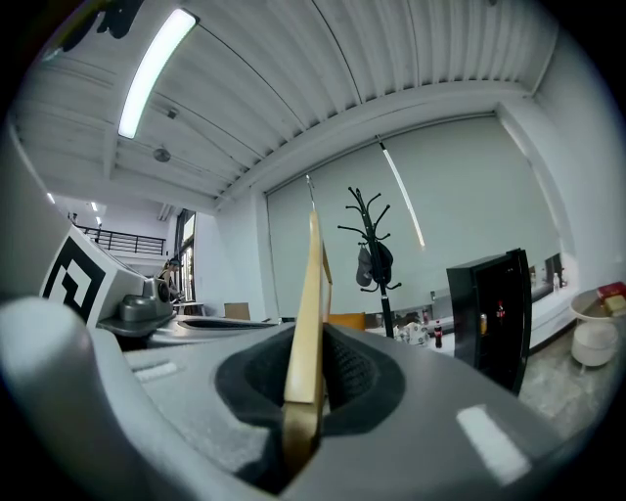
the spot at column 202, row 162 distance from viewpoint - 1.62 m
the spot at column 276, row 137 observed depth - 1.60 m
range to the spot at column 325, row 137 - 1.47 m
